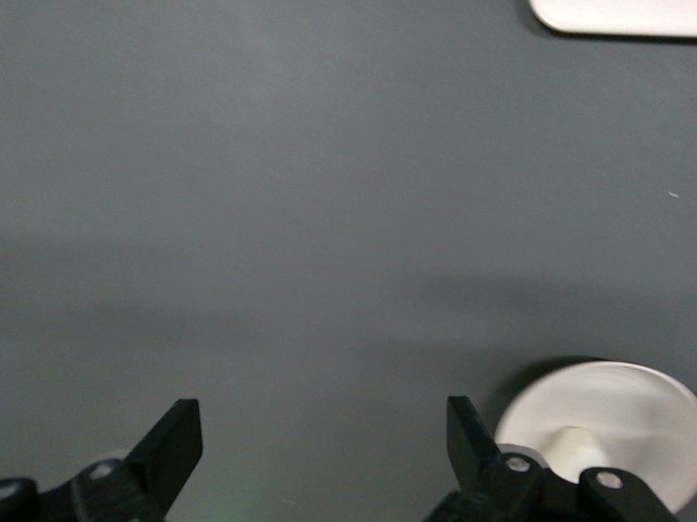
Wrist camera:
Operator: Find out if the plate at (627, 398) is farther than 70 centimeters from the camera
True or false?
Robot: false
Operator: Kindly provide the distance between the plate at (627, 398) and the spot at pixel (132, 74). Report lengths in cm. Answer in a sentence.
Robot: In the real scene, the plate at (627, 398) and the spot at pixel (132, 74) are separated by 57.2 centimeters, point to point.
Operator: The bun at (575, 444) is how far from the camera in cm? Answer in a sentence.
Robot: Measured from the camera, the bun at (575, 444) is 41.9 centimeters away.
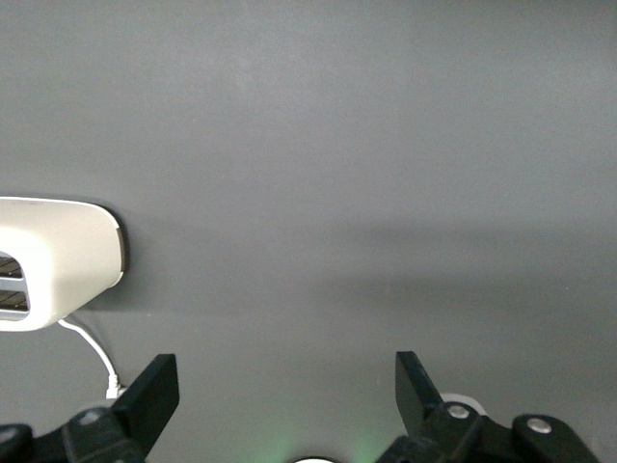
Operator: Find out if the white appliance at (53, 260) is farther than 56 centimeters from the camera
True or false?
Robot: false
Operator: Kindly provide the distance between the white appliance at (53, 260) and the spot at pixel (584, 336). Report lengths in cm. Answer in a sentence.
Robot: In the real scene, the white appliance at (53, 260) and the spot at pixel (584, 336) are separated by 73.4 centimeters, point to point.
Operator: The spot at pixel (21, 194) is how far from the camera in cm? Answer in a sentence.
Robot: Measured from the camera, the spot at pixel (21, 194) is 56.5 centimeters away.
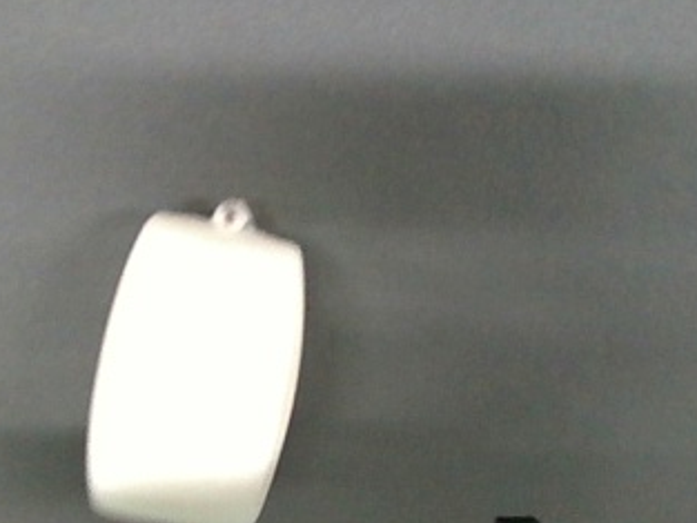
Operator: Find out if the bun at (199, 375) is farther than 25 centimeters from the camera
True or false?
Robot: false
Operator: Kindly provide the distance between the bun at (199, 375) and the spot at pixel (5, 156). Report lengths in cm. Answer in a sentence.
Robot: In the real scene, the bun at (199, 375) and the spot at pixel (5, 156) are separated by 6.0 centimeters, point to point.
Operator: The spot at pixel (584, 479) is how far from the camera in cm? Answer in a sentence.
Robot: Measured from the camera, the spot at pixel (584, 479) is 20.5 centimeters away.
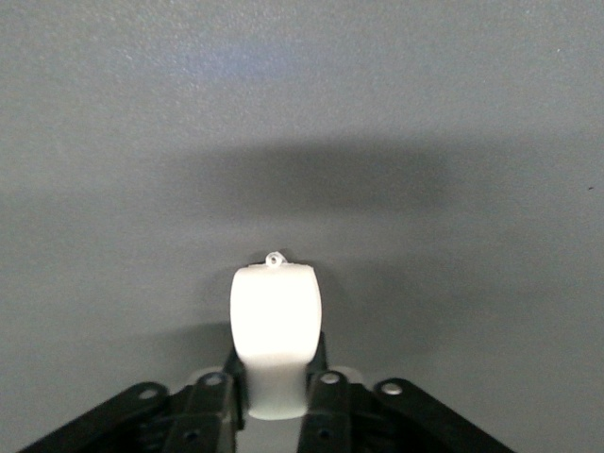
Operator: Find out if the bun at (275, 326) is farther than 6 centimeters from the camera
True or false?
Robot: true
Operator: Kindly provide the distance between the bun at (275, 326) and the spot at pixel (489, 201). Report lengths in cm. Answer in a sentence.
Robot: In the real scene, the bun at (275, 326) and the spot at pixel (489, 201) are separated by 10.0 centimeters, point to point.
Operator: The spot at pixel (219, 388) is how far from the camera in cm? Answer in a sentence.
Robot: Measured from the camera, the spot at pixel (219, 388) is 11.6 centimeters away.
